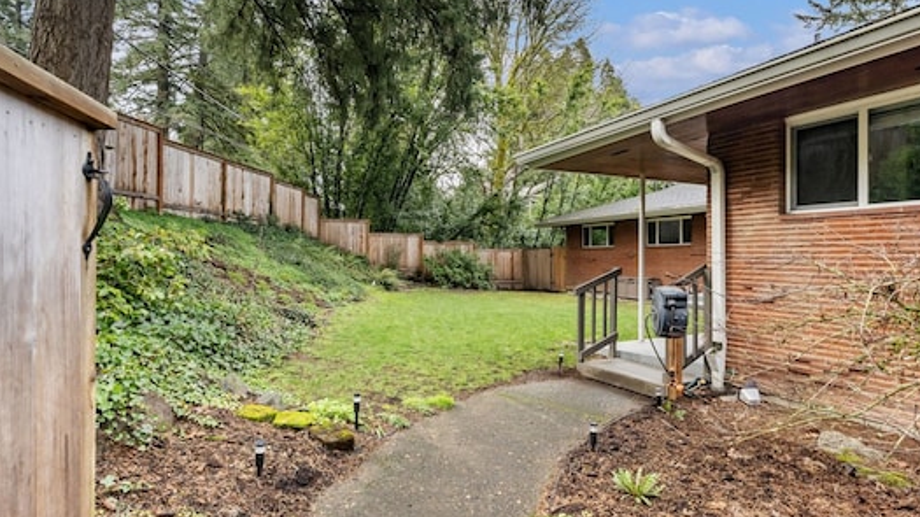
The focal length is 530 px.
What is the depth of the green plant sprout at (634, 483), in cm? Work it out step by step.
Edge pixels: (612, 473), (661, 491)
Real size ≈ 32.7 cm
Apparent size = √((661 − 612)² + (491 − 473)²) = 52 px
Depth = focal length × real size / apparent size = 530 × 32.7 / 52 = 333.3 cm
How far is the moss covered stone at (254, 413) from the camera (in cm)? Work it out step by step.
Edge pixels: (237, 409), (275, 415)
Real size ≈ 31.5 cm
Apparent size = √((275 − 237)² + (415 − 409)²) = 38 px
Depth = focal length × real size / apparent size = 530 × 31.5 / 38 = 439.3 cm
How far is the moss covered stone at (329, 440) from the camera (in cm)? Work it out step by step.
Edge pixels: (308, 433), (355, 438)
Real size ≈ 36.3 cm
Apparent size = √((355 − 308)² + (438 − 433)²) = 47 px
Depth = focal length × real size / apparent size = 530 × 36.3 / 47 = 409.3 cm
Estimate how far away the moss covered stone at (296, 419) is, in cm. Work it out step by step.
Edge pixels: (273, 417), (315, 422)
Real size ≈ 34.5 cm
Apparent size = √((315 − 273)² + (422 − 417)²) = 42 px
Depth = focal length × real size / apparent size = 530 × 34.5 / 42 = 435.4 cm
